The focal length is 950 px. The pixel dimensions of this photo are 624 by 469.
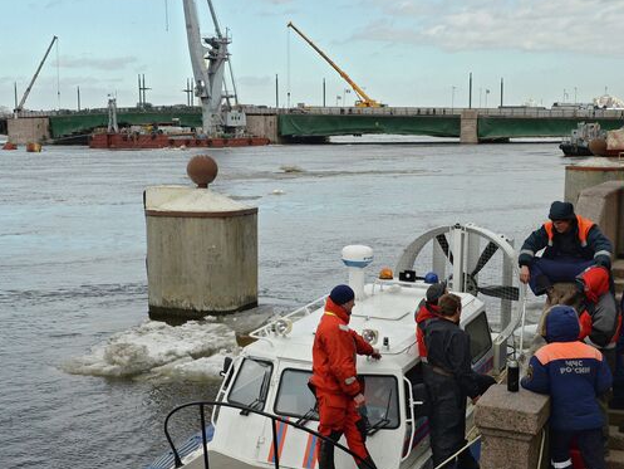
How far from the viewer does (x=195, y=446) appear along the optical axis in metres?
10.7

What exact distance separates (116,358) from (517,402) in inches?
402

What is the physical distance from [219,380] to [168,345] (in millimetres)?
2036

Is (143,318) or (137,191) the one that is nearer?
(143,318)

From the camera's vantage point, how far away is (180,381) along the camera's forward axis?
1584 cm

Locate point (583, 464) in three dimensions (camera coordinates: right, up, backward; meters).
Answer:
(2.53, -2.15, -8.95)

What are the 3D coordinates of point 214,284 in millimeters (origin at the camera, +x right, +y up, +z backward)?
(-2041, -1047, -19590)

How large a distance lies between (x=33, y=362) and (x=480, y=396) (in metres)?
11.3

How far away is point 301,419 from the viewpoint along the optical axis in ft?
30.8

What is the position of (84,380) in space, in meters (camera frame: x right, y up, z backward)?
(-3.98, -2.55, -16.29)

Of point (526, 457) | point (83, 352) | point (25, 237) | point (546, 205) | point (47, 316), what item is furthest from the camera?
point (546, 205)

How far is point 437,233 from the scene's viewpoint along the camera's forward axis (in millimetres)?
13901

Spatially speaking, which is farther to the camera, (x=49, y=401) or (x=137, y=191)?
(x=137, y=191)

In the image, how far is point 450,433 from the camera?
30.3ft

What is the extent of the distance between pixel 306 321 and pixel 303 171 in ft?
223

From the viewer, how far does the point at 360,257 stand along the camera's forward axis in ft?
36.3

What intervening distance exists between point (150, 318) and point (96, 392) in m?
5.03

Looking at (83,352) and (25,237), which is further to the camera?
(25,237)

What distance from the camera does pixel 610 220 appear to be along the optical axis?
13.1 meters

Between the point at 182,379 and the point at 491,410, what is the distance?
8.75m

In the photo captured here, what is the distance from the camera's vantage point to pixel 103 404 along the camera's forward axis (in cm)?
1490

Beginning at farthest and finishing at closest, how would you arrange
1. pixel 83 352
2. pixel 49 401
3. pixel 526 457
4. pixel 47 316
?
pixel 47 316 → pixel 83 352 → pixel 49 401 → pixel 526 457

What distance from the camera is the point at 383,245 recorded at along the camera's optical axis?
3380 centimetres
